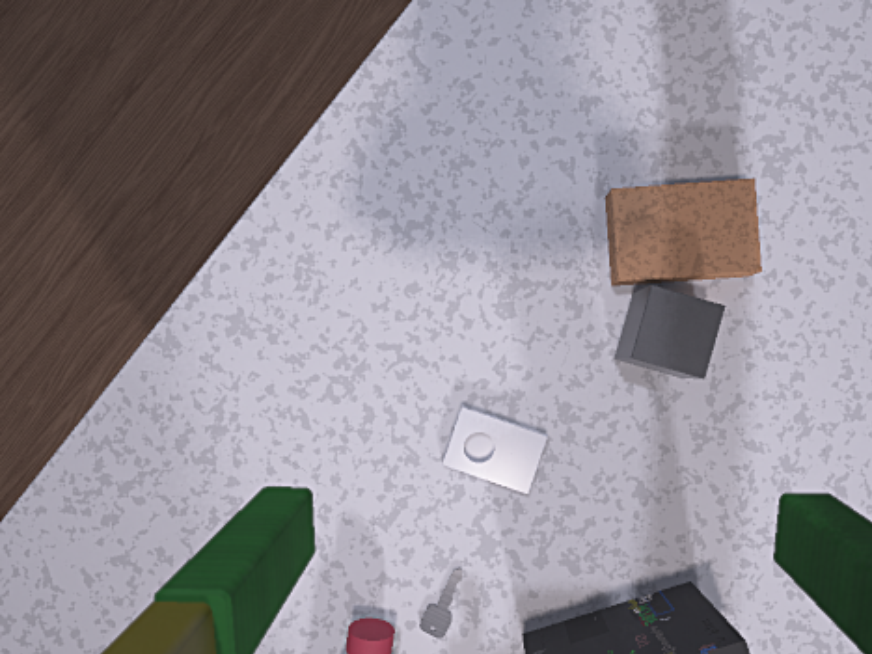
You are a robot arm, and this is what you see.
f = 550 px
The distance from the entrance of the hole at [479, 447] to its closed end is 1 cm.
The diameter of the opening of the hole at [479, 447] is 2 cm.
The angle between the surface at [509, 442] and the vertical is 90 deg.
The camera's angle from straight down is 7 deg.
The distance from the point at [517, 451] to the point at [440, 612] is 12 cm.
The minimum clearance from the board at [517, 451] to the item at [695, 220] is 11 cm.
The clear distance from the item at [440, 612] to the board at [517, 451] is 6 cm.
